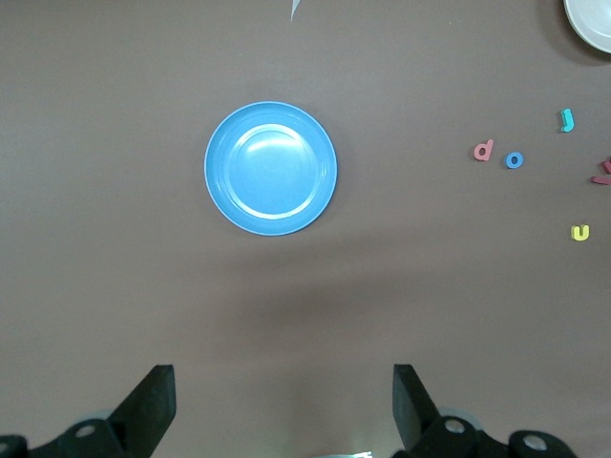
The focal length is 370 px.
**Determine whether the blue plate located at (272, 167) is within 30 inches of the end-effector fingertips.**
Yes.

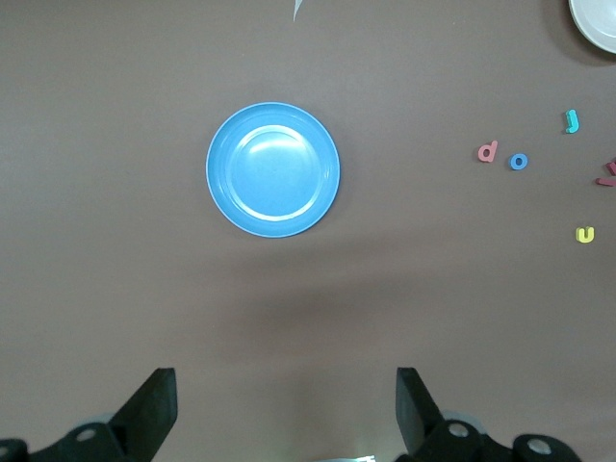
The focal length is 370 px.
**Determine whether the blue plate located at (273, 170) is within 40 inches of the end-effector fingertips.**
Yes.

